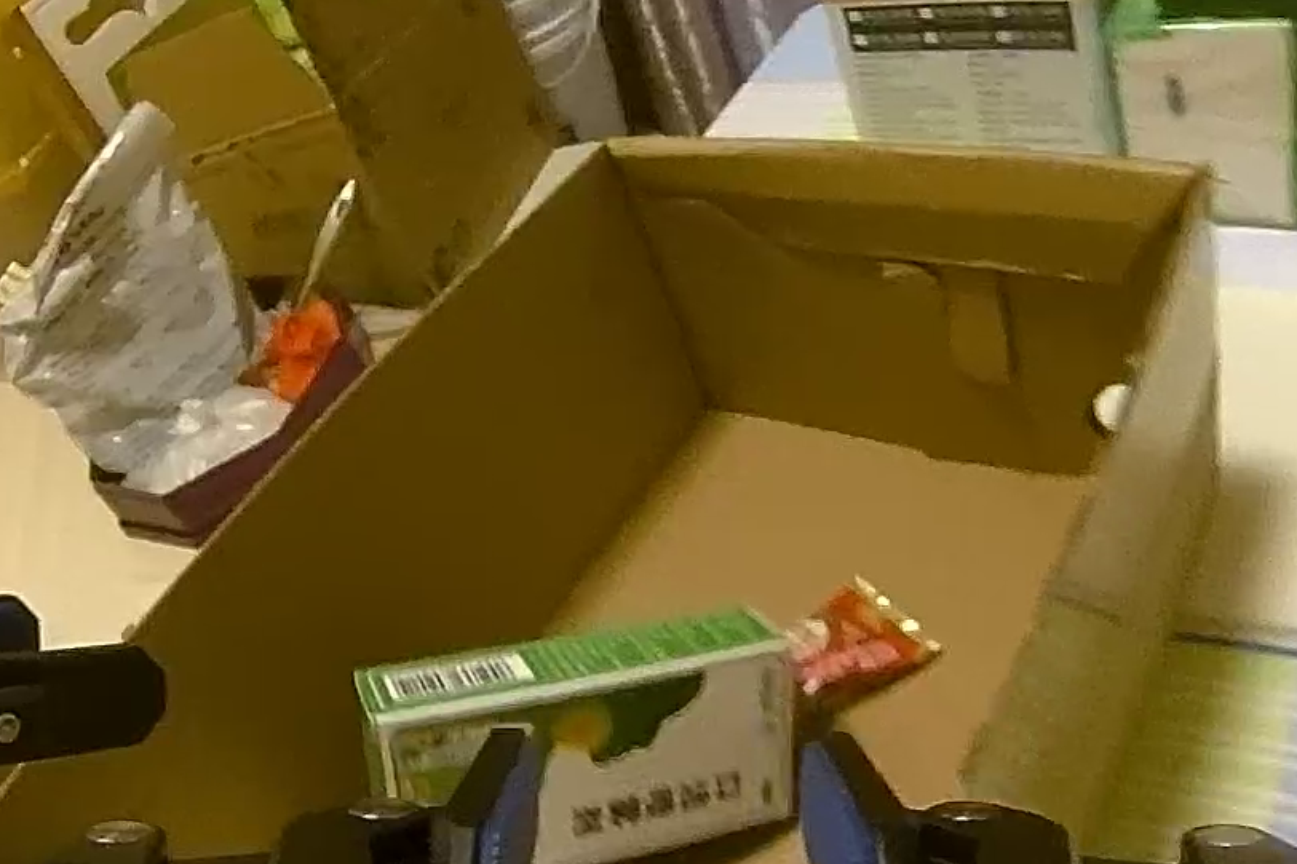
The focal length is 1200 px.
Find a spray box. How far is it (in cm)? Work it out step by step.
Pixel: (666, 725)
Opposite edges: (566, 634), (604, 861)
Size in pixels = sqrt((604 - 566)**2 + (861 - 634)**2) = 230 px
Actual size ~ 6.4 cm
Depth = focal length * actual size / size in pixels = 1200 * 6.4 / 230 = 33.4 cm
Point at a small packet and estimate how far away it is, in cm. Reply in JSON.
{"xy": [852, 647], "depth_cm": 37.2}
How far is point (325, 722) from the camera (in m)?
0.354
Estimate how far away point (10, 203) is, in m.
1.387
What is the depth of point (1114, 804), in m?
0.318
